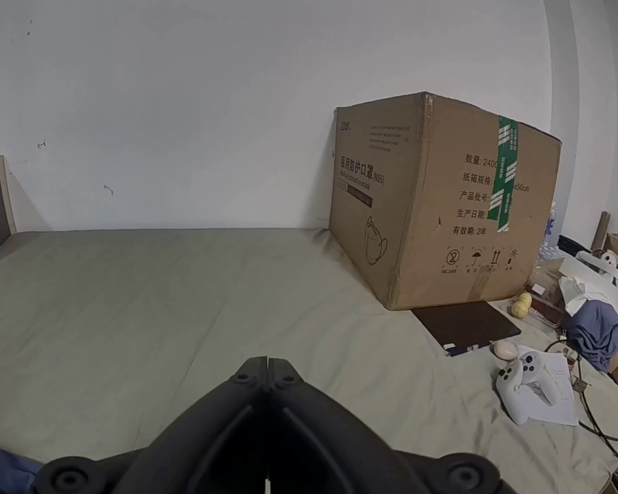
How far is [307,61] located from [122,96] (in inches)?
28.74

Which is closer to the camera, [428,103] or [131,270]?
[428,103]

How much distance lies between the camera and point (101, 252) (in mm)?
792

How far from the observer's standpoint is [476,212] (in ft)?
2.021

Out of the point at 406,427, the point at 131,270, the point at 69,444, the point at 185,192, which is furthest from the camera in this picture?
the point at 185,192

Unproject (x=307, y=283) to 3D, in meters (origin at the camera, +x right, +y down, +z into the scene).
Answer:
(-0.002, 0.097, 0.755)

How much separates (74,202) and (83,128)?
32.5 centimetres

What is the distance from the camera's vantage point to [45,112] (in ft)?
2.457

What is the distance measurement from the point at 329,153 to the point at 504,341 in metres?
0.888

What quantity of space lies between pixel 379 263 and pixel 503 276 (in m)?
0.388

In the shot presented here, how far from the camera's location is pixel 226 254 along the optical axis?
879 mm

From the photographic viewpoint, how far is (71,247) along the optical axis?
796 millimetres

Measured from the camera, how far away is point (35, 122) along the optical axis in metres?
0.748

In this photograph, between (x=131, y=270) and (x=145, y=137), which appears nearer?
(x=131, y=270)

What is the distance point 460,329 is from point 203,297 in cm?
61.5

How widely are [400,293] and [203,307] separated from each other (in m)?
0.460

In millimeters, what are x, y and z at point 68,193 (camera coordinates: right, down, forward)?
(-1008, -231, 909)

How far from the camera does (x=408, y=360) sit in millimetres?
511

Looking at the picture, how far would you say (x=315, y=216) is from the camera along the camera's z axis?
1.199 metres

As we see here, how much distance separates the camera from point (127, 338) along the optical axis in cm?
46.3

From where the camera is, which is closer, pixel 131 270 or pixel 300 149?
pixel 131 270

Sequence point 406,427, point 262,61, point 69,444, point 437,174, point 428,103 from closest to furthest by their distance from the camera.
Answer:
point 69,444, point 406,427, point 428,103, point 437,174, point 262,61

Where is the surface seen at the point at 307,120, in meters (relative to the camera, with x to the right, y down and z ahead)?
(0.004, -0.487, 1.038)
